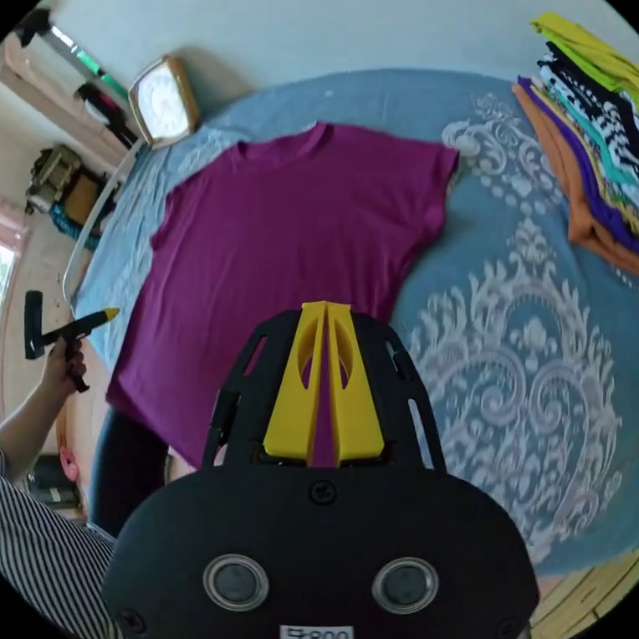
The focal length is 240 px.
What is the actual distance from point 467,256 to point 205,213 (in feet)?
2.485

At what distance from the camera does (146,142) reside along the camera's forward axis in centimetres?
109.7

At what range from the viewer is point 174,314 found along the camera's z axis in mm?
615

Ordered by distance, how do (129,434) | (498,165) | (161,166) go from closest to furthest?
(498,165) < (129,434) < (161,166)

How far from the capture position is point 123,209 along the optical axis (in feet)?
3.455

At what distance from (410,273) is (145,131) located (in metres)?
1.895

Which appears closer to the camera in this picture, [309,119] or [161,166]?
[309,119]

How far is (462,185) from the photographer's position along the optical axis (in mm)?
407

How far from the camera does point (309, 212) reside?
52.4cm

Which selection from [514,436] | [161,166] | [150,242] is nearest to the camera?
[514,436]

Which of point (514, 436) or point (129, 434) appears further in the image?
point (129, 434)

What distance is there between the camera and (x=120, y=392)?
2.017ft

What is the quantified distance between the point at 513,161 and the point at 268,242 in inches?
25.58

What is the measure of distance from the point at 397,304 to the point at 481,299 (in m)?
0.153

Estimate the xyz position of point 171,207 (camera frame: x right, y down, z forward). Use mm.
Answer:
(-591, -438, 766)

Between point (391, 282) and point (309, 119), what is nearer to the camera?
point (391, 282)

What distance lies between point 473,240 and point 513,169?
25.9 centimetres

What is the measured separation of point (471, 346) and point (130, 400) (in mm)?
929

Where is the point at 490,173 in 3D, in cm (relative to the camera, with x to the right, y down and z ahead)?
(39.1, -33.1, 38.8)

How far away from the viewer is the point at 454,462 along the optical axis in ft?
1.007

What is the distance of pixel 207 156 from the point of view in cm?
79.5

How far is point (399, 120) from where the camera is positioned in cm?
50.4

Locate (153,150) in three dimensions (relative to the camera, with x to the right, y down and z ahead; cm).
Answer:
(-113.9, -112.9, 110.8)
